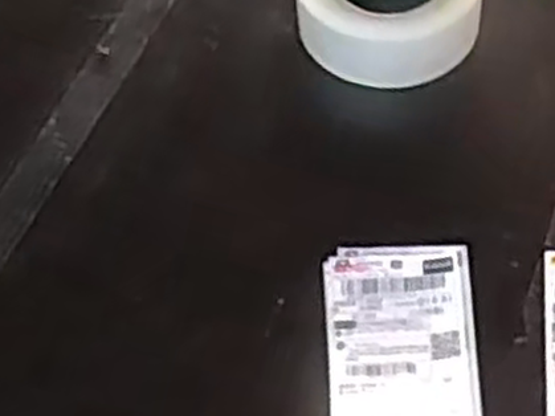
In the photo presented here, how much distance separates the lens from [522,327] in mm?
588

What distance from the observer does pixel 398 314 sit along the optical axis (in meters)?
0.599

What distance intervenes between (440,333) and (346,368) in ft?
0.194

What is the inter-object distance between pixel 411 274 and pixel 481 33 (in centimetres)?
20.2

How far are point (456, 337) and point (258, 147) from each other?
0.180 meters

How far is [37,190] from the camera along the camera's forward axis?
2.180 feet

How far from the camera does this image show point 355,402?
1.861 feet

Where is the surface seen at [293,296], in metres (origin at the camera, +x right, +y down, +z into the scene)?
(0.010, 0.052, 0.608)

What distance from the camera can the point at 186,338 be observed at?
0.592 m

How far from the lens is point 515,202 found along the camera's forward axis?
63.4 centimetres

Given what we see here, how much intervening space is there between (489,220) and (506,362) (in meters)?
0.096

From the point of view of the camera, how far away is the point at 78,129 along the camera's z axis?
27.21 inches

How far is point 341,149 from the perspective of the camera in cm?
66.3

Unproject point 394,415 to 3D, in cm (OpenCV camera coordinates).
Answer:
(6.5, 11.5, 56.1)

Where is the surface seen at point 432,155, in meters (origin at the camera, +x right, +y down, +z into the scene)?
(0.102, -0.034, 0.658)

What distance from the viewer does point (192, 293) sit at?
1.988ft

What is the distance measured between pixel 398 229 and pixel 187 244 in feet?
0.424

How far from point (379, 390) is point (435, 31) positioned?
9.51 inches
